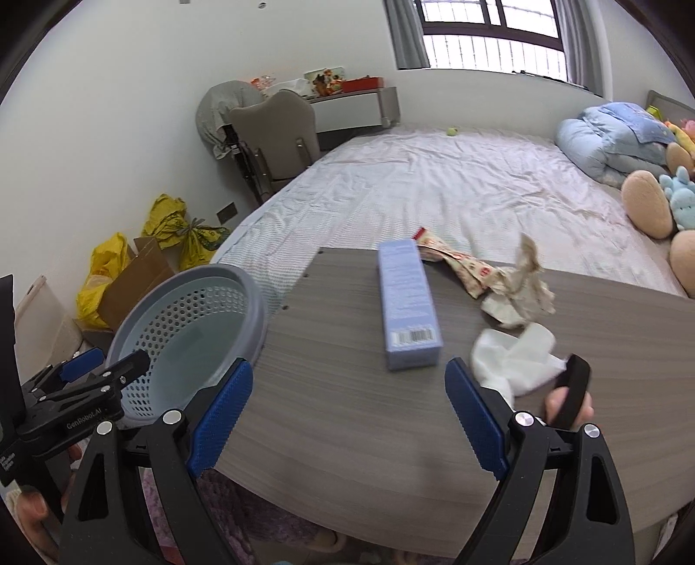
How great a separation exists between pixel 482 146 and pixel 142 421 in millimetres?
1335

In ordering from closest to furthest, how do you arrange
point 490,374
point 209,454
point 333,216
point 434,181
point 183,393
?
point 209,454
point 490,374
point 183,393
point 333,216
point 434,181

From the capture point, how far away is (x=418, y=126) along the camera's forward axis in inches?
50.72

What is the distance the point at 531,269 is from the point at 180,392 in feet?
1.776

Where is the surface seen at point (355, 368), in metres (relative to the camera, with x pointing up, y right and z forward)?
(-0.064, 0.006, 0.235)

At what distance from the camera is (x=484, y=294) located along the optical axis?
0.263m

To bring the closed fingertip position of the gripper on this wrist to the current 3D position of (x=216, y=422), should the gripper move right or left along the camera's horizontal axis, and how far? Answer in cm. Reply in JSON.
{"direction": "left", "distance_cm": 4.6}

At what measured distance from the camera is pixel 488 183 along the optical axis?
652 mm

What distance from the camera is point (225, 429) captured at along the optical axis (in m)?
0.081

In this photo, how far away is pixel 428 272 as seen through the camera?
303 mm

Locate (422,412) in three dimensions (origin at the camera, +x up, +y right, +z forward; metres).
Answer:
(-0.092, 0.059, 0.193)

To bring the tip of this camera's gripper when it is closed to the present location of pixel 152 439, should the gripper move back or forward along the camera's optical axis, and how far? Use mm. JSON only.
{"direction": "back", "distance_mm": 75}

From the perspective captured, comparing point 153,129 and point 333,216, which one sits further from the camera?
point 153,129

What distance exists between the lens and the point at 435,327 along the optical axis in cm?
21.1

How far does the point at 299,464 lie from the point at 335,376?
8.6 cm

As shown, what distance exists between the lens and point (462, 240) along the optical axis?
48.1 centimetres

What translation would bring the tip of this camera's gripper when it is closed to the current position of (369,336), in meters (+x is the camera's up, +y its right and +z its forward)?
(-0.001, 0.018, 0.128)

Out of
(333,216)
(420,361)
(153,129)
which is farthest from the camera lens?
(153,129)

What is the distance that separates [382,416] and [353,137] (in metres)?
1.498

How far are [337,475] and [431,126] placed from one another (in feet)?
5.468

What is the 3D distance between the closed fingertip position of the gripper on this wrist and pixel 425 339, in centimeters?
9.6

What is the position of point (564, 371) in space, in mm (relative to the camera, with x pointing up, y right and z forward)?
(-63, 183, 166)

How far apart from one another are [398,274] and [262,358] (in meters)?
0.162

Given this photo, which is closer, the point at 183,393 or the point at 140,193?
the point at 183,393

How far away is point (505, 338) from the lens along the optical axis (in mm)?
214

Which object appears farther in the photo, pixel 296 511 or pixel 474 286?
pixel 474 286

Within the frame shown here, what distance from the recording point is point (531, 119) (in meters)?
1.039
